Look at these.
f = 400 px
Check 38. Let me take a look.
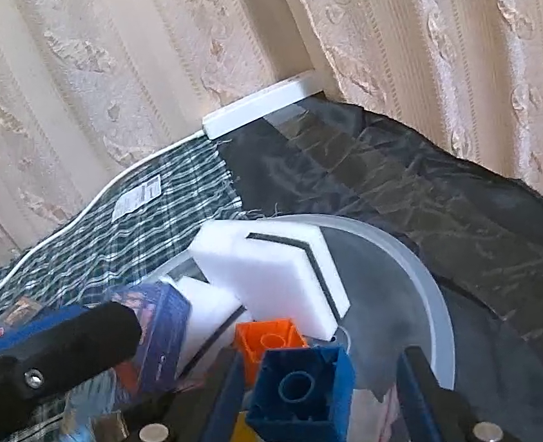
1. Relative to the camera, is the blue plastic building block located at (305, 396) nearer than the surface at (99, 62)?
Yes.
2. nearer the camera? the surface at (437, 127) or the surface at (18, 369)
The surface at (18, 369).
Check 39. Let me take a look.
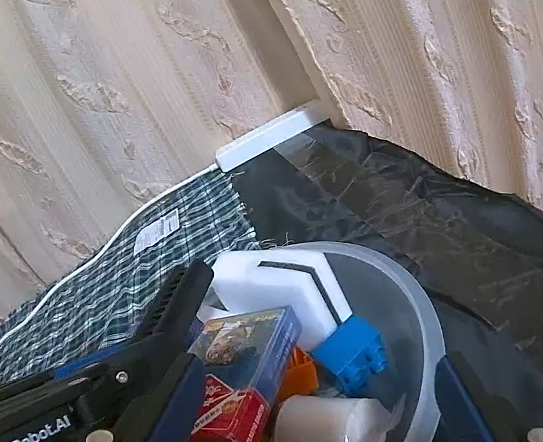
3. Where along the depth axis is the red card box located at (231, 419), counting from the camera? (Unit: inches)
5.8 inches.
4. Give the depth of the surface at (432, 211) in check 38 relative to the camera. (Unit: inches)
10.1 inches.
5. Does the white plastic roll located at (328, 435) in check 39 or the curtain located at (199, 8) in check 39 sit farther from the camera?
The curtain.
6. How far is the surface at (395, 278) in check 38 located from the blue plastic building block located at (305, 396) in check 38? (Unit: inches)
3.8 inches.
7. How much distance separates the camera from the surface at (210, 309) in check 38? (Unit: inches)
9.0 inches.
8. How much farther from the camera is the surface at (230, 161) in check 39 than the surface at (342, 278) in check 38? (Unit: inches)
14.5 inches.
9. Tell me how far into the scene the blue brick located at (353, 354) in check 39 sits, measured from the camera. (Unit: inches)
7.2 inches.
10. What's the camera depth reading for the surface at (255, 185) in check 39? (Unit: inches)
19.9 inches.
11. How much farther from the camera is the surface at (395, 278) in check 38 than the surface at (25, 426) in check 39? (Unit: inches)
4.4 inches.
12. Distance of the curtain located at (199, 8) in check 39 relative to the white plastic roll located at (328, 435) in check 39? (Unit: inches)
22.7 inches.
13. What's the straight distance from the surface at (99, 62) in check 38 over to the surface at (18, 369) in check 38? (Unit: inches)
20.3 inches.
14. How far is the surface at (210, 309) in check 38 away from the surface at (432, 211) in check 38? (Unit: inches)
6.3 inches.
